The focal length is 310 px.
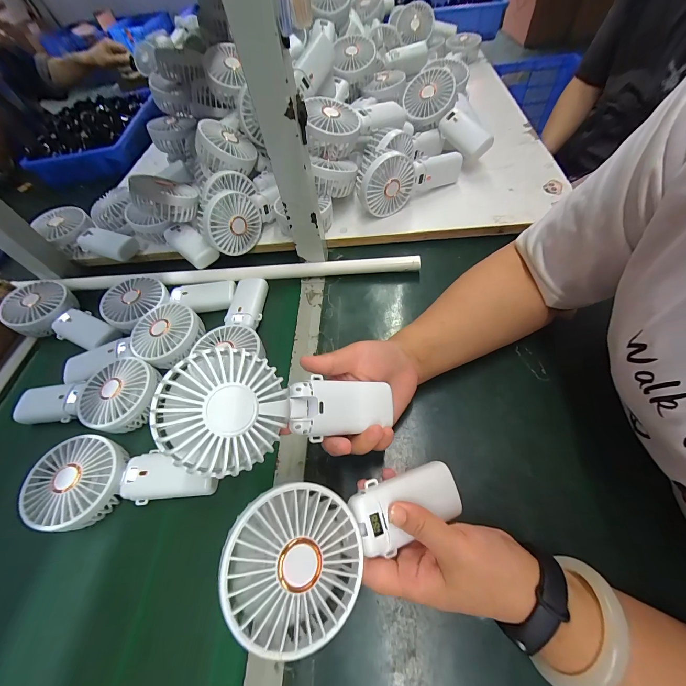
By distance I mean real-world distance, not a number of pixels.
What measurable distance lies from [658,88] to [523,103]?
0.967 meters

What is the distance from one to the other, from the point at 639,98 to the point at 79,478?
3.658 ft

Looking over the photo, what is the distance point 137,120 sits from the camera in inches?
28.58

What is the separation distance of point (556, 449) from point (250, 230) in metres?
0.482

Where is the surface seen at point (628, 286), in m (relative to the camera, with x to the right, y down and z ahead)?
(0.219, -0.044, 0.234)

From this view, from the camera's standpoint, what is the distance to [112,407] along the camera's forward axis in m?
0.344

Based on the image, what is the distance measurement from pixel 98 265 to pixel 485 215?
0.643m

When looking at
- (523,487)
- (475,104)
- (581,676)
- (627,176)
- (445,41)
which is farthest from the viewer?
(475,104)

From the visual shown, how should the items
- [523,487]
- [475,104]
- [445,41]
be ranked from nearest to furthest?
[523,487] → [445,41] → [475,104]

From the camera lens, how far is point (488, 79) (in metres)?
0.858

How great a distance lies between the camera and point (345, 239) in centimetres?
47.7

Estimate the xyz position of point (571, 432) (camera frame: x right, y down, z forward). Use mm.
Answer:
(240, 95, 321)

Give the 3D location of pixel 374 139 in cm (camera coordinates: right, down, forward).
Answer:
(4.8, -30.7, 46.0)

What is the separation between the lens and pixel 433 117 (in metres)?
0.520

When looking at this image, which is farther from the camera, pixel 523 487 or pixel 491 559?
pixel 523 487

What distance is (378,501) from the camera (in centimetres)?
22.8

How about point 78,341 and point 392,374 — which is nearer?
point 392,374

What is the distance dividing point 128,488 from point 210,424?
202 mm

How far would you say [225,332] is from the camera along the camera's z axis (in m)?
0.403

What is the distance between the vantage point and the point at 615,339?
24.6 cm

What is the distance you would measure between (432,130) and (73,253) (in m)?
0.644

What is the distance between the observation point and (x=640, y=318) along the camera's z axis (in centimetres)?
21.6

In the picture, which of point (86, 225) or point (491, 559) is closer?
point (491, 559)
